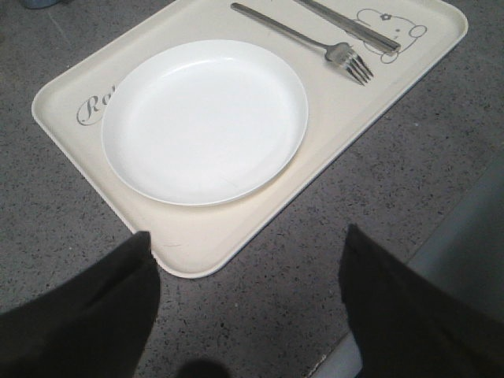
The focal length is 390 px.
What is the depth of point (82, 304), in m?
0.072
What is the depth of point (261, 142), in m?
0.345
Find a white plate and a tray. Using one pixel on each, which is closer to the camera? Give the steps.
White plate: pixel (205, 121), depth ≈ 36.4 cm
Tray: pixel (194, 239), depth ≈ 30.5 cm
Depths: 30.5 < 36.4
Answer: tray
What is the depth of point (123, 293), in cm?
8.5
